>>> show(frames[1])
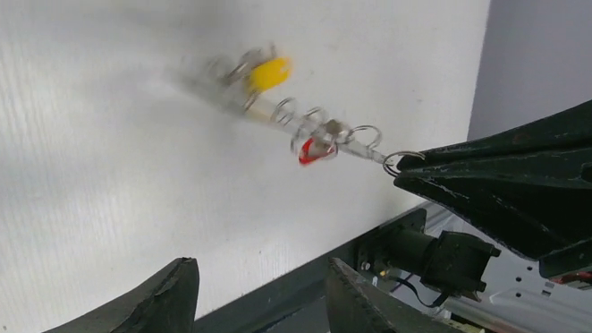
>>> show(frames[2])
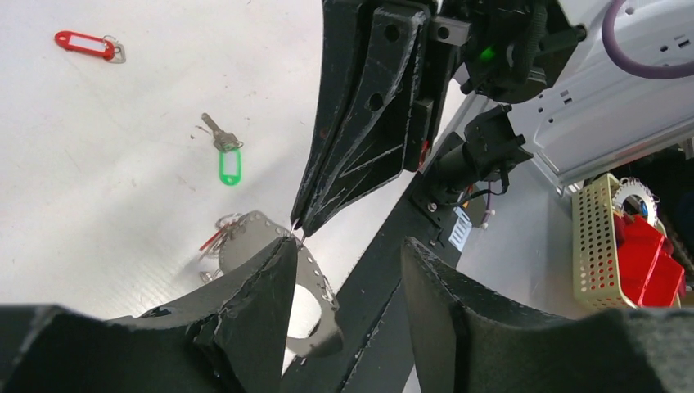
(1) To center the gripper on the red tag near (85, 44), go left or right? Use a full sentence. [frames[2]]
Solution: In the photo, the red tag near (85, 44) is found to the left of the gripper.
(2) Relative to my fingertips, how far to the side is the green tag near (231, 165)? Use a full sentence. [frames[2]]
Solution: The left/right displacement of the green tag near (231, 165) relative to the tool tip is 0.131 m to the left.
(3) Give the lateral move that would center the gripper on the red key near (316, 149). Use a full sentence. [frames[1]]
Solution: I need to move sideways to line up with the red key near (316, 149), and the move is 0.055 m to the right.
